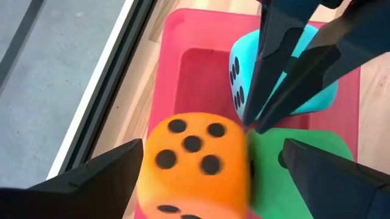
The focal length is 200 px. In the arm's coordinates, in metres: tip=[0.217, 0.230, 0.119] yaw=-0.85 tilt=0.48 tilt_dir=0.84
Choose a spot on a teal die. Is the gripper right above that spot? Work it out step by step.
Teal die: at (322, 99)
Spot straight below the gripper: (212, 140)
Offset right in the image ≈ 0.091 m
Offset up in the image ≈ 0.036 m
Image right, in the arm's axes = (cos(yaw), sin(yaw)) = (cos(-0.85), sin(-0.85)) = (0.660, -0.751)
Image up, in the arm's axes = (-sin(yaw), cos(yaw)) = (0.751, 0.660)
Move = offset right × image right + offset up × image up = 0.091 × (0.660, -0.751) + 0.036 × (0.751, 0.660) = (0.087, -0.045) m
New position = tip + move = (0.217, 0.230) + (0.087, -0.045) = (0.304, 0.185) m
Distance to move = √(0.087² + (-0.045)²) = 0.098 m
Lined up (within 0.02 m)? 0.098 ≥ 0.02, so no
